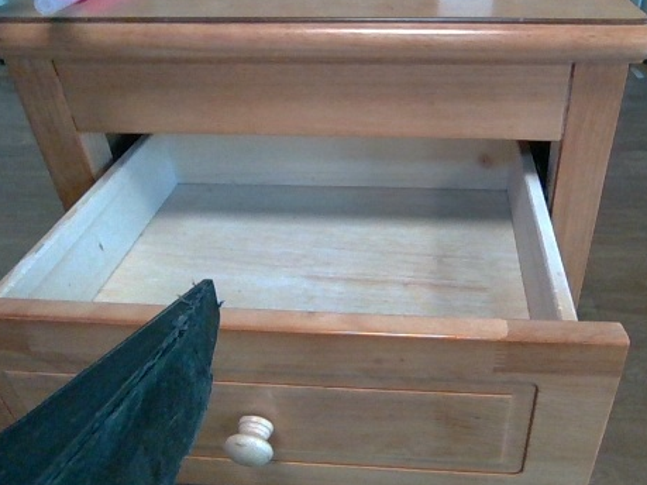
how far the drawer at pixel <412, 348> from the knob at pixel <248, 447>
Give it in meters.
0.102 m
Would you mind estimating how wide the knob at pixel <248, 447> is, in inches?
0.9 in
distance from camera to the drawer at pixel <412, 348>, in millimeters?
255 mm
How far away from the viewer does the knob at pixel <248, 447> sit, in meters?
0.279 m
